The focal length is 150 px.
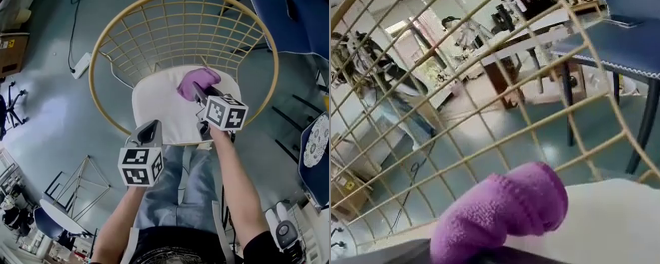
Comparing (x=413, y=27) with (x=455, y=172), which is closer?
(x=455, y=172)

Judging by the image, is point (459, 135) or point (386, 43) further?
point (386, 43)

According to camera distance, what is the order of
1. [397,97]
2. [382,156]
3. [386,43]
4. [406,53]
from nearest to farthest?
[397,97], [382,156], [386,43], [406,53]

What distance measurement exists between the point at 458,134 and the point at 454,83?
2042mm

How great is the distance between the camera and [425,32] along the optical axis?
3235mm

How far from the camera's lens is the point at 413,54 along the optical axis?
2.97m

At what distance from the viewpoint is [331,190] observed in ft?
2.96

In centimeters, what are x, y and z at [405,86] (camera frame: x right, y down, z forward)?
(-72.1, -42.1, 113.0)

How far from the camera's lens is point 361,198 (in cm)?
114.9

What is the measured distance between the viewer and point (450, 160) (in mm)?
1051

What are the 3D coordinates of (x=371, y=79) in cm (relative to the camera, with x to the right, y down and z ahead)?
(-95.6, -48.5, 97.3)

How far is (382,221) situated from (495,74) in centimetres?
142.9

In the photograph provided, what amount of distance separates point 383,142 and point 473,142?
5.493 ft

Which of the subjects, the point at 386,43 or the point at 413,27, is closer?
the point at 386,43

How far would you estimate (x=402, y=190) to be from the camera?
40.37 inches

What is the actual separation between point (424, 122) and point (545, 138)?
1.12 m

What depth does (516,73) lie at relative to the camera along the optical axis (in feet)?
4.23

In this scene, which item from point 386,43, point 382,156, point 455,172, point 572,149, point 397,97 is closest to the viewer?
point 572,149

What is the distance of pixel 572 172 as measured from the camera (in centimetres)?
60.0

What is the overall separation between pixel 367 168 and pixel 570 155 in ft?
7.44

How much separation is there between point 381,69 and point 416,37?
2.77m

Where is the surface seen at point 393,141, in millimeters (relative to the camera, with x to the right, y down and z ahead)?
(-1561, 81, 2007)

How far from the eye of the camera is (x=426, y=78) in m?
2.95
